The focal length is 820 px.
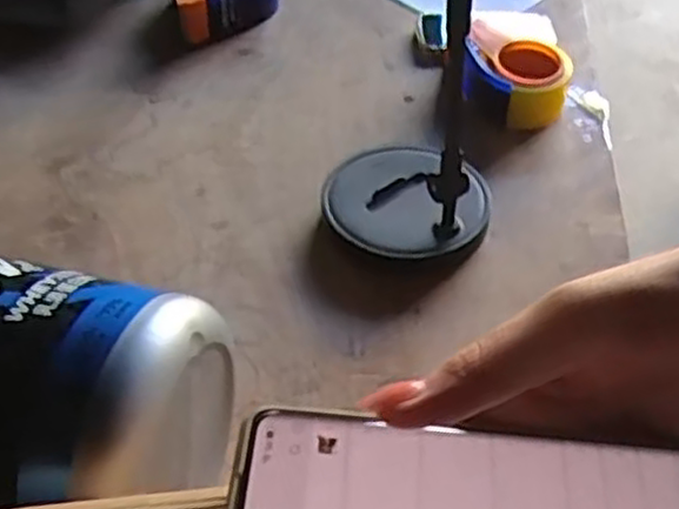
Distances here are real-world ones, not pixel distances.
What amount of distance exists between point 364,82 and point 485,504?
0.83m

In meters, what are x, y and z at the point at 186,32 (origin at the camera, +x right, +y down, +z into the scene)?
(-0.192, -0.278, 1.079)

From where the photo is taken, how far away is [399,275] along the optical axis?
0.77 meters

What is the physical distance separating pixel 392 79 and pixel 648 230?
1218 millimetres

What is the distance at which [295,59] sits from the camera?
106.2 centimetres

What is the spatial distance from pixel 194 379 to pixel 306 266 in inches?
11.01

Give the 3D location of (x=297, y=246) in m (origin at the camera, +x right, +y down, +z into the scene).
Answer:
(-0.040, -0.007, 0.803)

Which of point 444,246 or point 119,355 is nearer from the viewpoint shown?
point 119,355

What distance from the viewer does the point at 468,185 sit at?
0.76 metres

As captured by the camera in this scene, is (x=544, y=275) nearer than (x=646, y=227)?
Yes

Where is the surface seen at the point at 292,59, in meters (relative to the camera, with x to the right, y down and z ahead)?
(-0.058, -0.241, 1.059)

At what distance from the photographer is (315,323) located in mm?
747

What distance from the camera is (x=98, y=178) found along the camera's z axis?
0.89 metres

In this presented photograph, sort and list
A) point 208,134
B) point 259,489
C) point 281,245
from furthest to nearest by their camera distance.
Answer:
point 208,134
point 281,245
point 259,489

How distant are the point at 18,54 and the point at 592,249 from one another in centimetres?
74.0

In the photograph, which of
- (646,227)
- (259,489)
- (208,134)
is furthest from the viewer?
(646,227)

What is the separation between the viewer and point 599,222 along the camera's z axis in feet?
2.75

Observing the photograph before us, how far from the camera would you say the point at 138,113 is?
0.97 m

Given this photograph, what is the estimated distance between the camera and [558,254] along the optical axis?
2.670 feet

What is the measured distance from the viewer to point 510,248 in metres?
0.81

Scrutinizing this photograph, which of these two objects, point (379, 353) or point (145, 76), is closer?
point (379, 353)

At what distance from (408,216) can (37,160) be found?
0.41 meters

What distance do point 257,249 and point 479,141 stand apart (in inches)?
11.10
